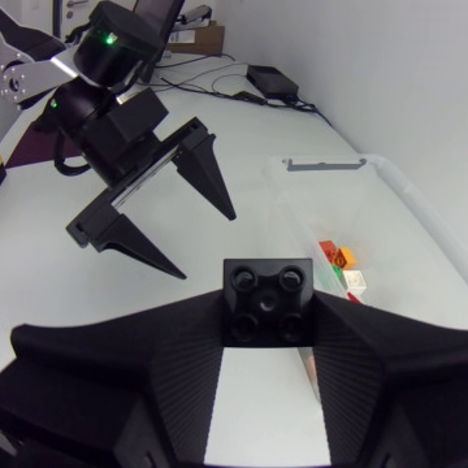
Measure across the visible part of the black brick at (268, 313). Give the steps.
True size ≈ 3.0 cm
Edge pixels: (267, 259), (269, 347)
Apparent size = √((269 − 267)² + (347 − 259)²) = 88 px
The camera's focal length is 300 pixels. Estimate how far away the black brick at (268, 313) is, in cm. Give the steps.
Depth = focal length × true size / apparent size = 300 × 3.0 / 88 = 10.2 cm
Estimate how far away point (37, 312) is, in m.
0.292
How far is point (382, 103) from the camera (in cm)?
66.9
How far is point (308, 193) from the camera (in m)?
0.381
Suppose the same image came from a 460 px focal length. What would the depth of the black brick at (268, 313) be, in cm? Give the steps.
Depth = focal length × true size / apparent size = 460 × 3.0 / 88 = 15.7 cm
